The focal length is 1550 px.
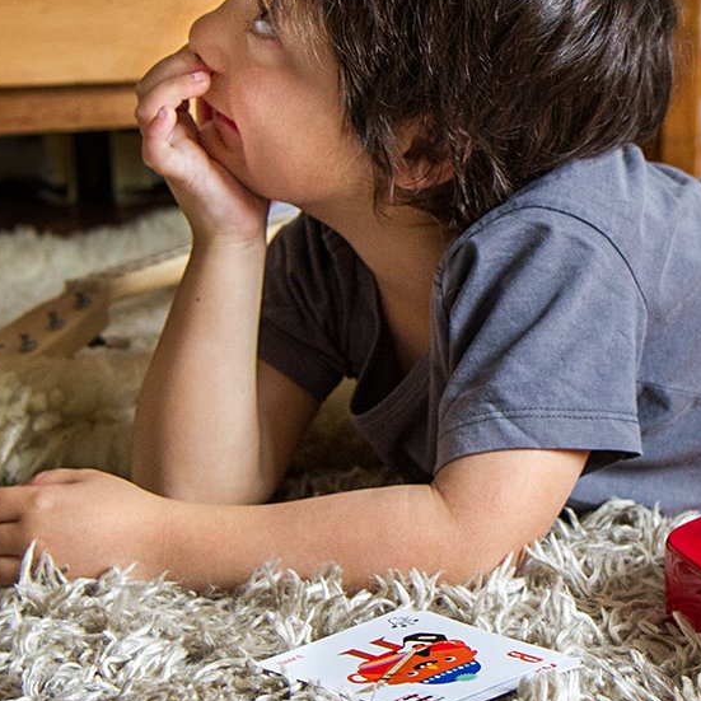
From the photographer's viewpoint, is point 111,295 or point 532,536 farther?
point 111,295

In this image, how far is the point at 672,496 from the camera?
1.02m

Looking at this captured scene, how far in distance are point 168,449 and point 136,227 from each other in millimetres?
1130

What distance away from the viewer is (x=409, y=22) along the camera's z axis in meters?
0.90

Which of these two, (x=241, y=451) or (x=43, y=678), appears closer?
(x=43, y=678)

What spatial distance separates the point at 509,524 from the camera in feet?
2.88

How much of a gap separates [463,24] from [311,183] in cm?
14

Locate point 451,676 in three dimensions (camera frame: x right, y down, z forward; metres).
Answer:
(0.05, 0.16, 0.76)

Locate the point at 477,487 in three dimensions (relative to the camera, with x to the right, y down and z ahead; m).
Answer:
(0.07, 0.08, 0.87)

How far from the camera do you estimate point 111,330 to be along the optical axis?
1.55 m

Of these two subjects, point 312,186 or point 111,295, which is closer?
point 312,186

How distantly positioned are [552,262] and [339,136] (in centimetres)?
16

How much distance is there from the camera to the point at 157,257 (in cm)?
164

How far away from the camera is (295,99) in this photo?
3.09ft

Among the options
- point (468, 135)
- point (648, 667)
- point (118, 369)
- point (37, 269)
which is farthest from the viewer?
point (37, 269)

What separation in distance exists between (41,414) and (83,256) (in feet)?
2.67

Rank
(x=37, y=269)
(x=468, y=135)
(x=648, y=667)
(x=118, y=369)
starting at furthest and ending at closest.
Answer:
1. (x=37, y=269)
2. (x=118, y=369)
3. (x=468, y=135)
4. (x=648, y=667)

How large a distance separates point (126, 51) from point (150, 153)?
94 centimetres

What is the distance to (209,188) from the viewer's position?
100cm

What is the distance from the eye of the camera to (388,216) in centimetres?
100

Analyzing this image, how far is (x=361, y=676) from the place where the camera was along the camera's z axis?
78cm

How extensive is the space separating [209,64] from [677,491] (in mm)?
412

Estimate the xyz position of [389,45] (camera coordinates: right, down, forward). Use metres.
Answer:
(0.02, -0.18, 0.91)
